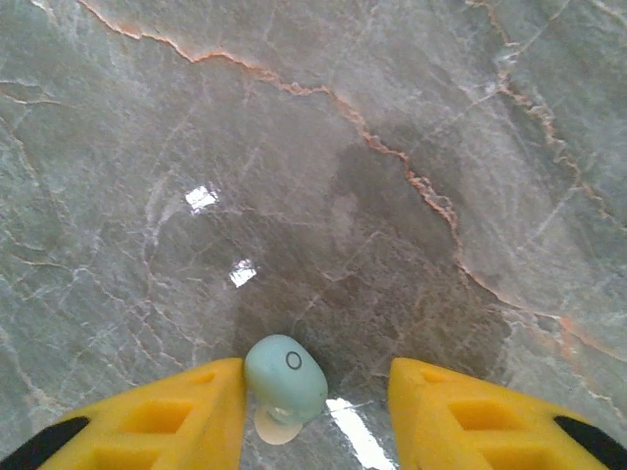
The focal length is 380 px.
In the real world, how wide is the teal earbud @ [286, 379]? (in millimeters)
That'd be about 17 millimeters.
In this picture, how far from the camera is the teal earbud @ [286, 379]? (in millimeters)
84 millimeters.
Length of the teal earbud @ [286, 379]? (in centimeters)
Estimated 2.5 centimeters.
